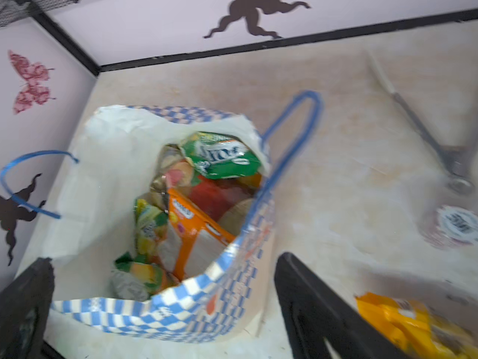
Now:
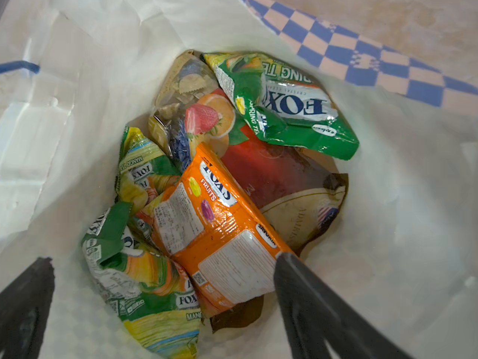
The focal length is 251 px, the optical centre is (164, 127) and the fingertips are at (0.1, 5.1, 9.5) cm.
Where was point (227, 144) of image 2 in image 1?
[190, 187]
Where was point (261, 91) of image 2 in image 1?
[196, 149]
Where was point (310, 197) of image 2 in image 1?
[246, 204]
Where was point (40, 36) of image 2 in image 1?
[78, 148]
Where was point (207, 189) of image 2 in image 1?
[178, 214]
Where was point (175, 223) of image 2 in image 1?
[170, 251]
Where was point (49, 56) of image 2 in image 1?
[83, 156]
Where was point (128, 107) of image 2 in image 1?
[134, 187]
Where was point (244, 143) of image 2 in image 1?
[200, 184]
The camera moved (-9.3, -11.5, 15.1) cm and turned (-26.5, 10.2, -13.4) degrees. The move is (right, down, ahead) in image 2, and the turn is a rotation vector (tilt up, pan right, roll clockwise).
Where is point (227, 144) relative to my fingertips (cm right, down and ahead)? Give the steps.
In image 1: (190, 187)
Lens distortion: small
Without the rotation = (190, 187) rotated by (26.5, -10.2, 13.4) degrees = (144, 69)
Parallax in x = 144 - 227 = -83 px
Pixels from centre = 144 - 164 = -20 px
Depth = (focal length · move right - pixels from centre · move ahead) / parallax = (251 · (-9.3) - (-20) · 15.1) / (-83) = (-2334.3 - (-302)) / (-83) = -2032.3 / (-83) = 24.5 cm
Right of the camera = (x - centre x) · depth / focal length = (227 - 164) · 24.5 / 251 = 6.1 cm
Down from the camera = (y - centre y) · depth / focal length = (144 - 127) · 24.5 / 251 = 1.7 cm
Offset = (right, down, depth) - fingertips = (6.1, 1.7, 24.5) - (0.1, 5.1, 9.5) = (6.0, -3.4, 15.0) cm
Between the fingers? no
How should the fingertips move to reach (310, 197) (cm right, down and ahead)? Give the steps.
In image 1: (246, 204)
Lens distortion: small
Without the rotation = (246, 204) rotated by (26.5, -10.2, 13.4) degrees = (191, 96)
Parallax in x = 191 - 310 = -119 px
Pixels from centre = 191 - 164 = 27 px
Depth = (focal length · move right - pixels from centre · move ahead) / parallax = (251 · (-9.3) - 27 · 15.1) / (-119) = (-2334.3 - 407.7) / (-119) = -2742 / (-119) = 23.0 cm
Right of the camera ≈ 13.4 cm
Down from the camera ≈ 6.0 cm
Offset = (right, down, depth) - fingertips = (13.4, 6.0, 23.0) - (0.1, 5.1, 9.5) = (13.3, 0.9, 13.5) cm
Between the fingers? no
